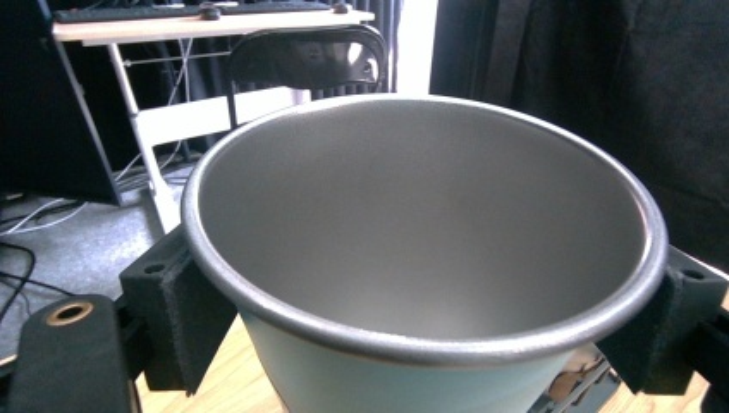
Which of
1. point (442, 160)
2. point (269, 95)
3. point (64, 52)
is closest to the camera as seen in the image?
point (442, 160)

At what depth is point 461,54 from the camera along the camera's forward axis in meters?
1.420

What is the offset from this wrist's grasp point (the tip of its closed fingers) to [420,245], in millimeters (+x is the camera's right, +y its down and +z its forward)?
(10, 6, 15)

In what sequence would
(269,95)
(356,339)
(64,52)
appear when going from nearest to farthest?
(356,339) → (64,52) → (269,95)

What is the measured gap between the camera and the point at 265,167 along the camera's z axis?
95 mm

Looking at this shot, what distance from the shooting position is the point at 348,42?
3.224 feet

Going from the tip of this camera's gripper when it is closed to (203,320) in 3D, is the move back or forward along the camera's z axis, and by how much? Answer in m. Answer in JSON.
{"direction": "back", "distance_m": 0.038}

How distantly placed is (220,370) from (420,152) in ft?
0.934

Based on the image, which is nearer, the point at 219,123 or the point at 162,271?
the point at 162,271

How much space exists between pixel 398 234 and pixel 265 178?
53 mm

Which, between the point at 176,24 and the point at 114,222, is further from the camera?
the point at 114,222

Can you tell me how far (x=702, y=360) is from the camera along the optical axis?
0.064 metres

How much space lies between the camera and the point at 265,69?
91.8 cm

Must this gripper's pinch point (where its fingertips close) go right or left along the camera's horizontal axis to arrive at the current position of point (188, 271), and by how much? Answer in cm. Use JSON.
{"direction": "left", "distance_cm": 4.2}

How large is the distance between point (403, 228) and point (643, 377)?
75mm

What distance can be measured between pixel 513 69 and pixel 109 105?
1744 mm

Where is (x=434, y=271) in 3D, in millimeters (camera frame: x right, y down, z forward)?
(24, 22, 128)

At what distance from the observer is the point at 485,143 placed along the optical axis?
108 mm

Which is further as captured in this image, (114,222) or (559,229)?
(114,222)

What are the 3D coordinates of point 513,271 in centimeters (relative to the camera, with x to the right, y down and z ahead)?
(4.0, 1.7, 10.1)

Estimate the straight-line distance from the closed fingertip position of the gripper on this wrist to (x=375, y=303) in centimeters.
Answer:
3.4

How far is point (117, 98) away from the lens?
5.416ft

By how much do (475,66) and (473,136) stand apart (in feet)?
4.875

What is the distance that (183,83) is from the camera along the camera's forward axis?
5.838ft

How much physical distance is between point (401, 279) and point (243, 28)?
127.5cm

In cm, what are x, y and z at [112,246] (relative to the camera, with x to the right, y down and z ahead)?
(-96.5, 15.3, 141.9)

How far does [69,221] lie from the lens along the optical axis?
5.108ft
